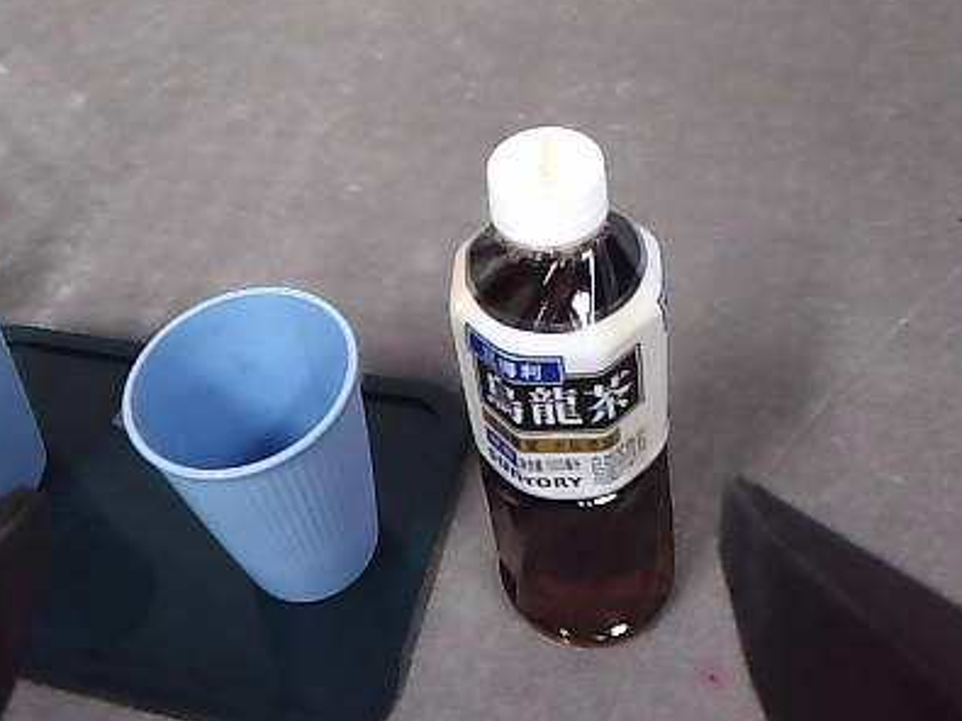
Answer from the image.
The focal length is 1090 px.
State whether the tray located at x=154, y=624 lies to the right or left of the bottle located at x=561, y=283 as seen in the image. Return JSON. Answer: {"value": "left"}
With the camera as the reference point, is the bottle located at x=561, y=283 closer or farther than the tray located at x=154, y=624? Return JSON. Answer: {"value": "closer"}
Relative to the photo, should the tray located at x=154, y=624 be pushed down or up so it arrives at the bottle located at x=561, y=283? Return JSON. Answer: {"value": "up"}
